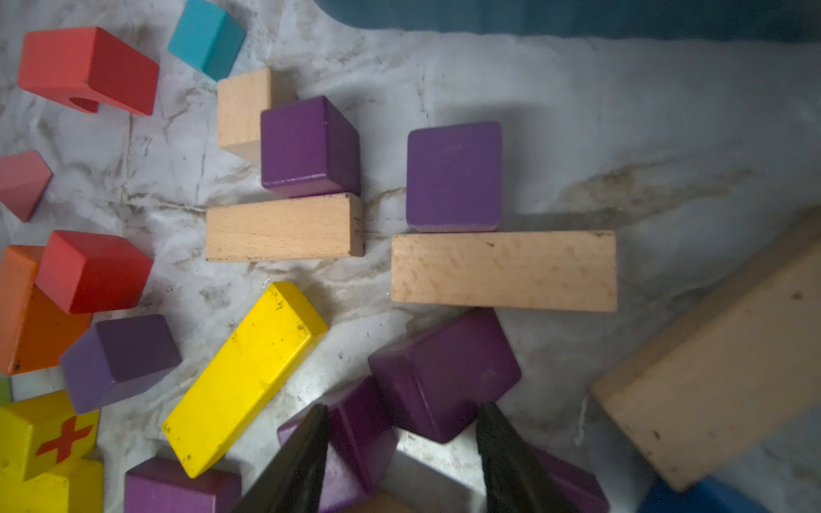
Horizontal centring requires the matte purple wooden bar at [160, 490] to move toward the right.
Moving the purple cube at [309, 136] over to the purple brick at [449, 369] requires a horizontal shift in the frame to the right.
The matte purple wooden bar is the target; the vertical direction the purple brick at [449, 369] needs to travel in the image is down.
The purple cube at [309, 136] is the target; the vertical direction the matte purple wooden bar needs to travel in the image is up.
